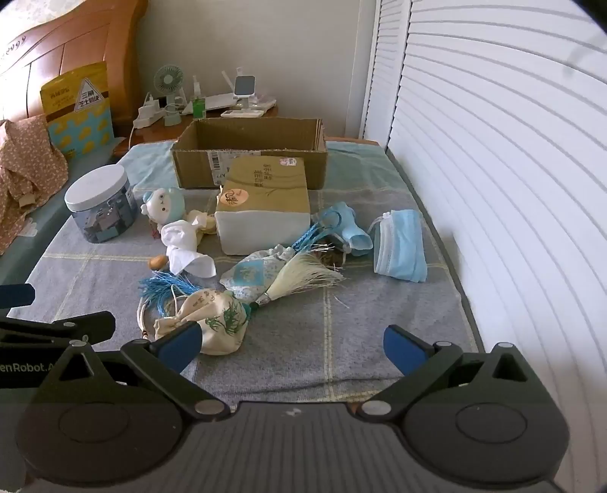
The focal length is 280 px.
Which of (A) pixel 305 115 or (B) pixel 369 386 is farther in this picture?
(A) pixel 305 115

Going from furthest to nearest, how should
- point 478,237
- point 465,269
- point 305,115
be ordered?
point 305,115 → point 465,269 → point 478,237

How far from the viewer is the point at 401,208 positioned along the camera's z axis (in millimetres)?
371

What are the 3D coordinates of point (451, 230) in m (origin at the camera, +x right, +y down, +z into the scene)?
(0.205, -0.038, 0.327)

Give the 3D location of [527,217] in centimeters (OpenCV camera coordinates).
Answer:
(20.6, -3.7, 18.4)

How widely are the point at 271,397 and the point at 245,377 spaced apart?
1.07 inches

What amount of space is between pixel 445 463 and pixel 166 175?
0.512m

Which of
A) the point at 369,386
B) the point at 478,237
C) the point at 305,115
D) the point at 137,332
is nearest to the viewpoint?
the point at 369,386

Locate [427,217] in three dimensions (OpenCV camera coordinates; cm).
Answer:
(20.1, -6.4, 39.1)

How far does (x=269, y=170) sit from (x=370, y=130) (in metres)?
0.713

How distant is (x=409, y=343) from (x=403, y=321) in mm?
164

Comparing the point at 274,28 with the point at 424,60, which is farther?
the point at 274,28

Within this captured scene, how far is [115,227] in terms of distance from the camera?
1.064ft

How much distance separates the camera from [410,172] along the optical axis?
46.6 cm

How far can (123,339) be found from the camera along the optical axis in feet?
0.743

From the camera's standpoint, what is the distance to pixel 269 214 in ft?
0.891

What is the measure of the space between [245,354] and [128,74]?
1.021 m

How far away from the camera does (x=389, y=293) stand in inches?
10.79

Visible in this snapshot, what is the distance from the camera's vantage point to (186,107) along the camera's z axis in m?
0.877

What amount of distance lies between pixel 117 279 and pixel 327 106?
996 mm

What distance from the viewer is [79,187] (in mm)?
297

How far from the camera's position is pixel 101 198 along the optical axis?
11.31 inches

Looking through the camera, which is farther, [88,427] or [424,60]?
[424,60]
